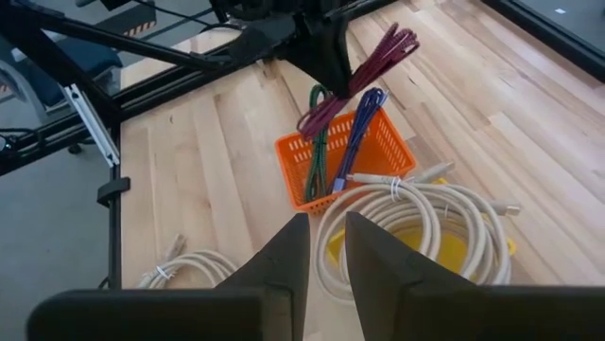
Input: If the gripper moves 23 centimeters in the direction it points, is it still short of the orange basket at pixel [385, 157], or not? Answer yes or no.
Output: Yes.
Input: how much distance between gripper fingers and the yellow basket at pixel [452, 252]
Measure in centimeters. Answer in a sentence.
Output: The yellow basket at pixel [452, 252] sits 27.3 centimeters from the gripper's fingertips.
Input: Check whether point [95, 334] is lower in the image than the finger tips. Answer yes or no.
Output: Yes.
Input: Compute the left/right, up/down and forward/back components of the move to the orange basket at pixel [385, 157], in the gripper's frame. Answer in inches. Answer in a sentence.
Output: Using the gripper's own axes, the move from the fingertips to the orange basket at pixel [385, 157] is 4.2 inches right, 2.9 inches down and 12.3 inches forward.
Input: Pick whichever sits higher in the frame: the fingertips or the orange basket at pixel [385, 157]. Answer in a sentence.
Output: In the frame, the orange basket at pixel [385, 157] appears higher than the fingertips.
